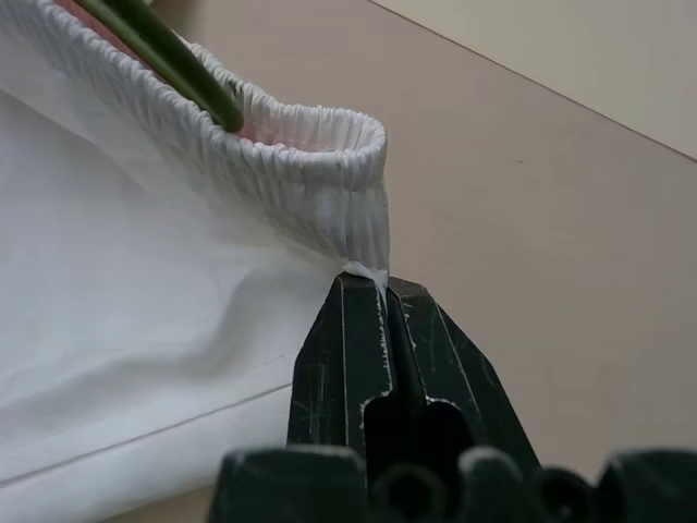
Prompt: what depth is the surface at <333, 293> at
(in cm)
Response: about 7.4 centimeters

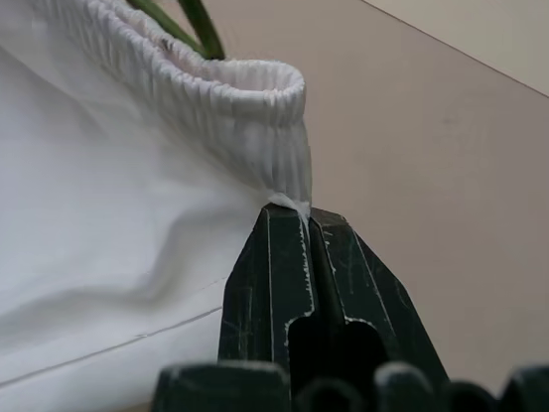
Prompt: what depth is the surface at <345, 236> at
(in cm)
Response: about 7.3 centimeters

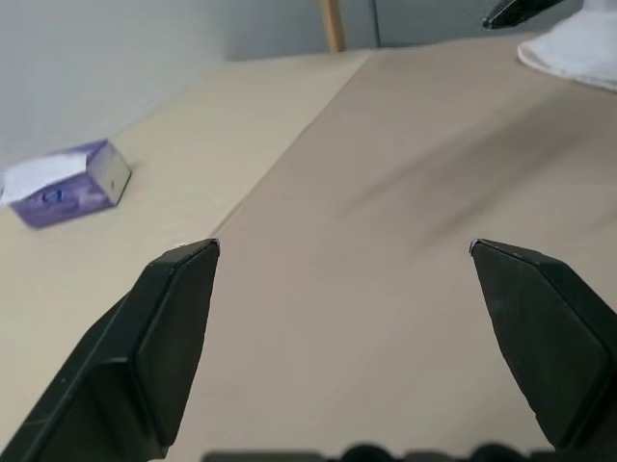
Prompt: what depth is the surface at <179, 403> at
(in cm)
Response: about 7.4 centimeters

